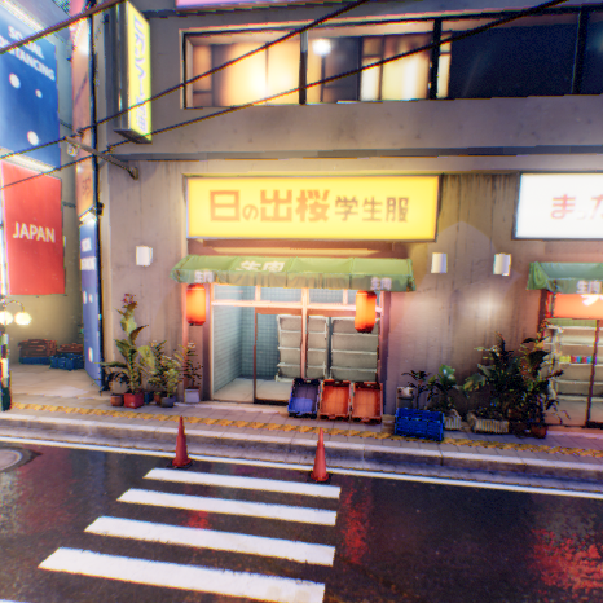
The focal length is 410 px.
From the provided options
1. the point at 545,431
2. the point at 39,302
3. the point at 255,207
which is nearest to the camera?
the point at 545,431

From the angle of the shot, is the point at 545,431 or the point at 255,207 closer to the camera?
the point at 545,431

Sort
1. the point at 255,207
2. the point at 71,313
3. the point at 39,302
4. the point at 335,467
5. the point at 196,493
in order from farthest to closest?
the point at 71,313 > the point at 39,302 > the point at 255,207 > the point at 335,467 > the point at 196,493

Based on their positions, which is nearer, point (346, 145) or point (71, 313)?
point (346, 145)

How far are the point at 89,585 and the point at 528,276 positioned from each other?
29.5 ft

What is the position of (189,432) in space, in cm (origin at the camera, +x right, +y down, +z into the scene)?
(-220, 261, 800)

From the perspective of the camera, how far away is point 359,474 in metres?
6.81

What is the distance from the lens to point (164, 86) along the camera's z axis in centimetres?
975

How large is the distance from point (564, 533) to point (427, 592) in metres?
2.42

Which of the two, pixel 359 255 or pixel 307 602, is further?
pixel 359 255

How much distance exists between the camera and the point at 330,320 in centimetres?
1268

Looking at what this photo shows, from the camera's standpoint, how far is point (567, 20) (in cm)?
874

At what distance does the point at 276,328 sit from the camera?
42.6 ft

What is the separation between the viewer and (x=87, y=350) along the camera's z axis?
40.4ft

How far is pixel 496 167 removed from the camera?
8.62 m

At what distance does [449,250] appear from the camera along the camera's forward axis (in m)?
9.09

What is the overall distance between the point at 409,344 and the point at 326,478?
12.8ft

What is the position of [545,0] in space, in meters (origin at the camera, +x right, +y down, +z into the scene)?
(4.69, -5.73, 8.38)

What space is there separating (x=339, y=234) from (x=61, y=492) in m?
7.01

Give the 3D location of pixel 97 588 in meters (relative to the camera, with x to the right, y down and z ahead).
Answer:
(-2.12, 2.99, 4.11)

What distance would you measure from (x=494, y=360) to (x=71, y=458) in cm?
827

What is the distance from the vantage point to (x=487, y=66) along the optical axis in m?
9.21

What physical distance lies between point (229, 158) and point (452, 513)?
27.0 ft
